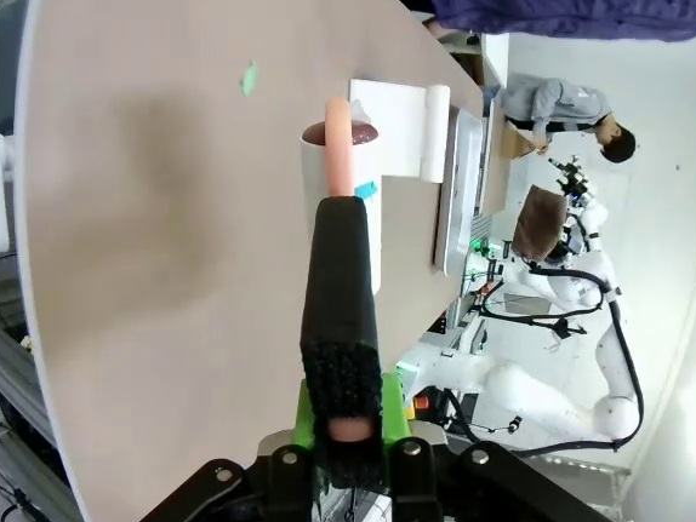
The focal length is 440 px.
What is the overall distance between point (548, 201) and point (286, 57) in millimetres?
731

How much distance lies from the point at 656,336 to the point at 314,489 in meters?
4.33

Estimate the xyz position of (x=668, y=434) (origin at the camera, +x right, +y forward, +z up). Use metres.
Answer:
(2.829, 2.893, -1.468)

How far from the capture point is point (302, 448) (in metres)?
0.11

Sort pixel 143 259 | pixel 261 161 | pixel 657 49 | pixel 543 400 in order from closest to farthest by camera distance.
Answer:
pixel 143 259, pixel 261 161, pixel 543 400, pixel 657 49

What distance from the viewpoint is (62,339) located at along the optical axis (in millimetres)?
200

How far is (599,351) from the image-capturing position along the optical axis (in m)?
1.05

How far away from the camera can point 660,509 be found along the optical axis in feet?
8.05

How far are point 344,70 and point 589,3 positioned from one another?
0.49 meters

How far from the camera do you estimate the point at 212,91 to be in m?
0.28

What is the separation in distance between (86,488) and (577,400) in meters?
4.27

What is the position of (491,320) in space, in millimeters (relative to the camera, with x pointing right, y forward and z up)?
(1350, 3926, -546)

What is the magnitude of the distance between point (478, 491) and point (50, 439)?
53.4cm

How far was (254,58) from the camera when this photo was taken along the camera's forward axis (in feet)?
1.00

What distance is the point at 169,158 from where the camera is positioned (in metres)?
0.25

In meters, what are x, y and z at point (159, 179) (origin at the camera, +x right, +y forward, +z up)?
(-0.116, 0.250, 0.051)

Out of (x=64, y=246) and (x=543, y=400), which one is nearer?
(x=64, y=246)

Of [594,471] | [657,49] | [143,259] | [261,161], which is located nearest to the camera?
[143,259]

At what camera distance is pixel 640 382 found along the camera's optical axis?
3.40m

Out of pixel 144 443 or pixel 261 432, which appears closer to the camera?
pixel 144 443

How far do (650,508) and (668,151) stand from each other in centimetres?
314.1

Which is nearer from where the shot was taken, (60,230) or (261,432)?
(60,230)

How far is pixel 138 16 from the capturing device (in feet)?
0.67
